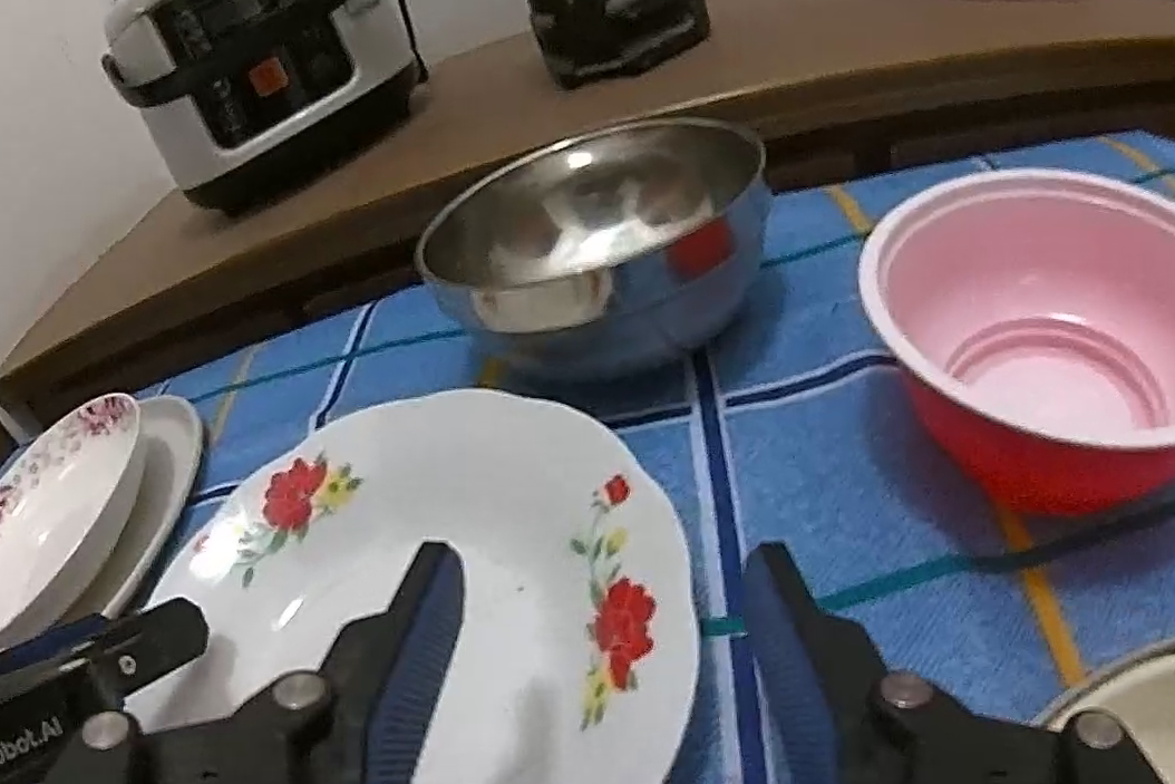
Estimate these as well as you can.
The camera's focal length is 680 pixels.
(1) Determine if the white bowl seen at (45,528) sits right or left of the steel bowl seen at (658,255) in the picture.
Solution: left
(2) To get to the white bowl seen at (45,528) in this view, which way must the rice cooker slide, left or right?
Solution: left
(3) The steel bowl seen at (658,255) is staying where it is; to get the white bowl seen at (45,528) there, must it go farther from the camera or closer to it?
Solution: closer
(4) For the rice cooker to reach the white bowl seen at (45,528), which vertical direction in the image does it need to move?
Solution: down
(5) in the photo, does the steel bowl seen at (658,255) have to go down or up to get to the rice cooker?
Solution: up
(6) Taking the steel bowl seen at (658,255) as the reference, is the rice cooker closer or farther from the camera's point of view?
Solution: farther
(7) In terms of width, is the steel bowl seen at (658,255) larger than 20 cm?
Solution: No
